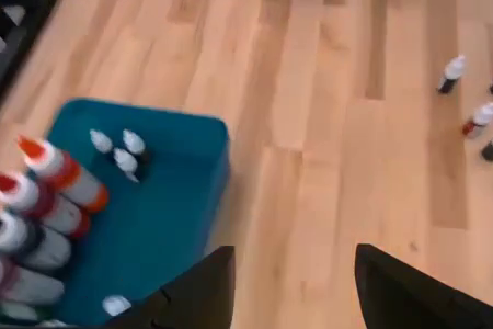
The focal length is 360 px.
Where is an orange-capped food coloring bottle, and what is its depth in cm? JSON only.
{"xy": [49, 160], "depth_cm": 31.2}
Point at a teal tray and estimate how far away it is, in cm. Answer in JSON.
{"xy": [145, 241], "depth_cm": 37.6}
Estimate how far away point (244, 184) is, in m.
0.394
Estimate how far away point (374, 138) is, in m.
0.405
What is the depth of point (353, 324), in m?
0.329
